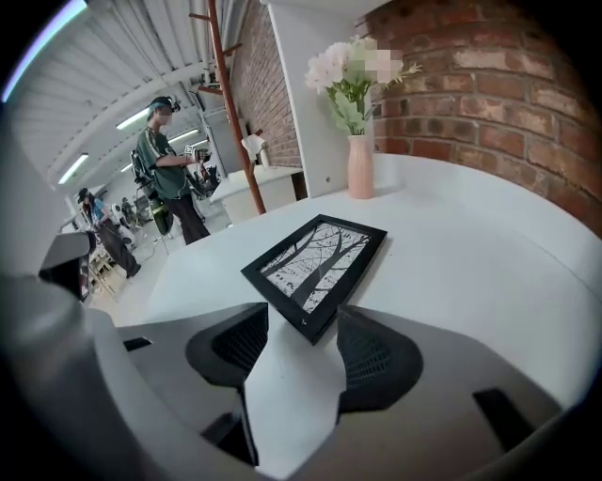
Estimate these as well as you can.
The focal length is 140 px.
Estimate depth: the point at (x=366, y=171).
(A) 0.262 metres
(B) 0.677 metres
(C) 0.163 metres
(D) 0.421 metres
A
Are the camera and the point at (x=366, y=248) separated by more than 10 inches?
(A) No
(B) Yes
A
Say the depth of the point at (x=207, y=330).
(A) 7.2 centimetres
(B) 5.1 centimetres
B
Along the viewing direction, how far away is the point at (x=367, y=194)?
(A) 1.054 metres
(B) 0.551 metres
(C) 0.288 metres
C
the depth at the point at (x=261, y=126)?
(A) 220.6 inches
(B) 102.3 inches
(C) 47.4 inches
C
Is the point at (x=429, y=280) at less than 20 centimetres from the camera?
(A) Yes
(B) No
A
